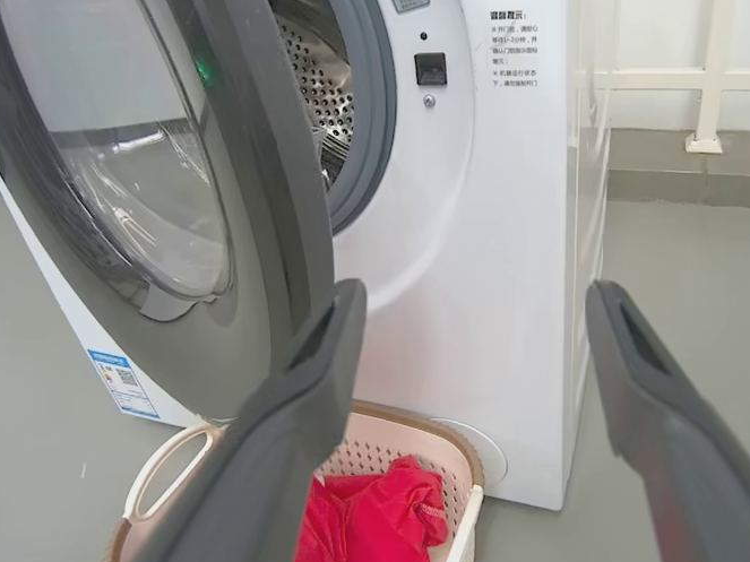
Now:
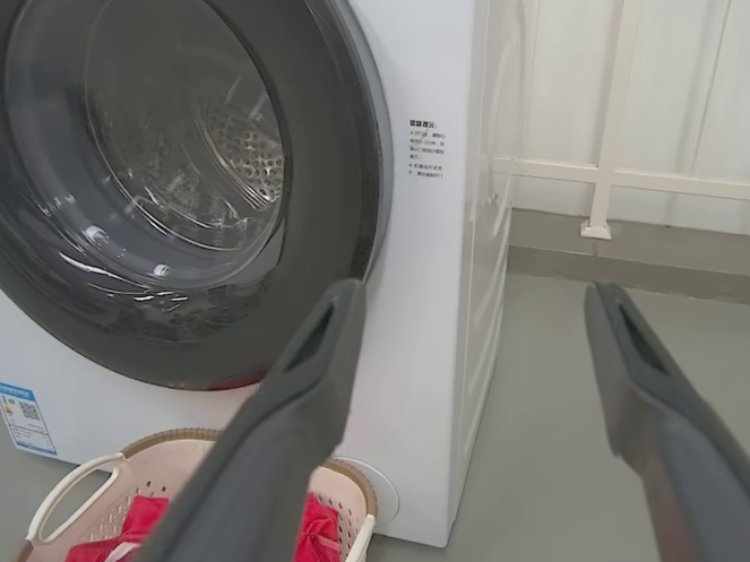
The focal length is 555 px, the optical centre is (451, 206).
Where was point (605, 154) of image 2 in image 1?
[712, 54]
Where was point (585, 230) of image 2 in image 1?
[691, 145]
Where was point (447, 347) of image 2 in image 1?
[554, 296]
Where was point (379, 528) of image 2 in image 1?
[489, 491]
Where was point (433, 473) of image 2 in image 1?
[546, 434]
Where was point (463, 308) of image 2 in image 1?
[570, 248]
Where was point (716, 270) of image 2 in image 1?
out of view
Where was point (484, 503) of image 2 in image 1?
[603, 457]
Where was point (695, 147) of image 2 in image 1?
out of view
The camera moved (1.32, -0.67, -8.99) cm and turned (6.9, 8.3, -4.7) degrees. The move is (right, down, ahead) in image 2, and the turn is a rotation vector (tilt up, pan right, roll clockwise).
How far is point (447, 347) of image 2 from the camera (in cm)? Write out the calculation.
Match in image 1: (554, 296)
Lens distortion: small
Corrected for the turn = (554, 296) rotated by (-6.9, -8.3, 4.7) degrees = (464, 369)
Parallax in y = 369 - 347 = 22 px
Pixels from centre = 369 - 206 = 163 px
Depth = (focal length * move down - pixels from centre * move ahead) / parallax = (555 * (-0.67) - 163 * (-8.99)) / 22 = (-371.85 - (-1465.37)) / 22 = 1093.52 / 22 = 49.7 cm
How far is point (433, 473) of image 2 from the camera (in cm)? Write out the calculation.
Match in image 1: (546, 434)
Lens distortion: small
Corrected for the turn = (546, 434) rotated by (-6.9, -8.3, 4.7) degrees = (445, 517)
Parallax in y = 517 - 473 = 44 px
Pixels from centre = 517 - 206 = 311 px
Depth = (focal length * move down - pixels from centre * move ahead) / parallax = (555 * (-0.67) - 311 * (-8.99)) / 44 = (-371.85 - (-2795.89)) / 44 = 2424.04 / 44 = 55.1 cm
